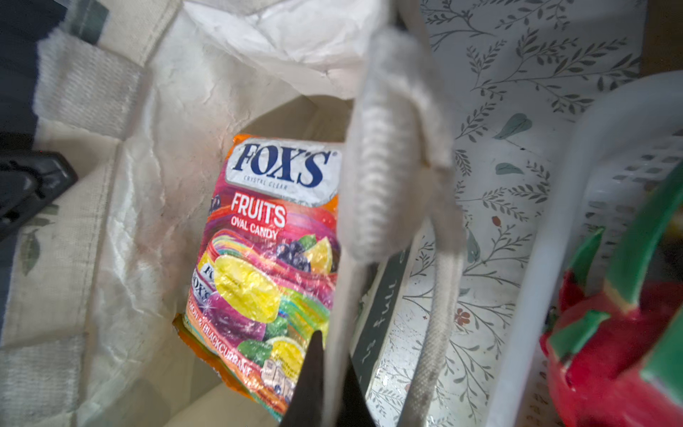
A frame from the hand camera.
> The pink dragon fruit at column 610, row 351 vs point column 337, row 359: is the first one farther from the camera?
Yes
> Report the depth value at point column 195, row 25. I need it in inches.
4.8 inches
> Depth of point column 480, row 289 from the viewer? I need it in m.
0.237 metres
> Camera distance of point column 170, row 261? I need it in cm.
17.3 centimetres
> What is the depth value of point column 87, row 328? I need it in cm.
14.1 centimetres
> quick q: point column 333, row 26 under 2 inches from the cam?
No
